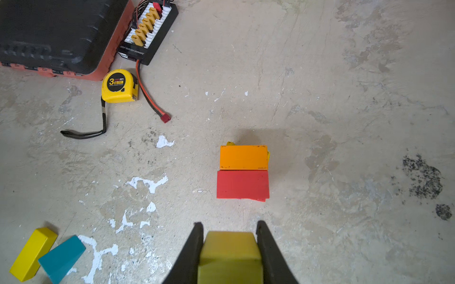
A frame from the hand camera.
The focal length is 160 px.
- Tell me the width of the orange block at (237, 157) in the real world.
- 2.7 cm.
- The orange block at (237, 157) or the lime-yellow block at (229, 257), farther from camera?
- The orange block.
